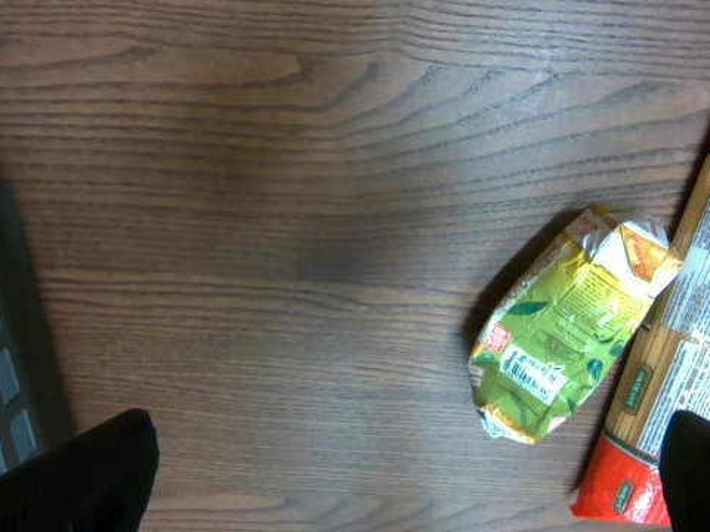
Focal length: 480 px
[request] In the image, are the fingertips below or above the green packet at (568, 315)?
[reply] Below.
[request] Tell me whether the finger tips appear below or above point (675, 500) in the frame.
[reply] Above.
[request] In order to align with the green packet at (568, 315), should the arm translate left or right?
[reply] right
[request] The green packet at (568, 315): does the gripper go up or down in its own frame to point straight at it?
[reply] Down.
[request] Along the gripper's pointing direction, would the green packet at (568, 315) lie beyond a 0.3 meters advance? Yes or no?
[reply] No.
